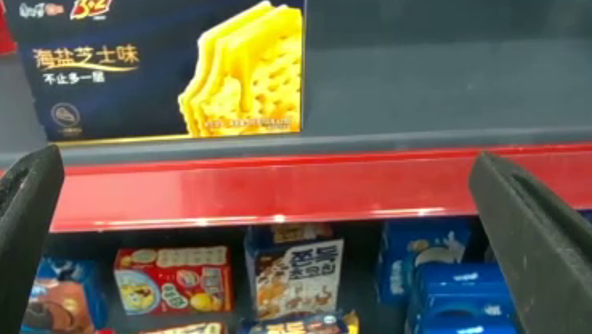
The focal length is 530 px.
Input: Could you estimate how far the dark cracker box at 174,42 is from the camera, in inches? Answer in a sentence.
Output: From the lens, the dark cracker box at 174,42 is about 11.0 in away.
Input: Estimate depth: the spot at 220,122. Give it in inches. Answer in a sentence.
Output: The camera sees the spot at 220,122 at a depth of 12.3 in.
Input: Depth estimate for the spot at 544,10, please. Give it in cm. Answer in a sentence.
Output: The spot at 544,10 is at a depth of 43.8 cm.
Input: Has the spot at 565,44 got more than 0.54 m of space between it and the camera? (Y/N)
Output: N.
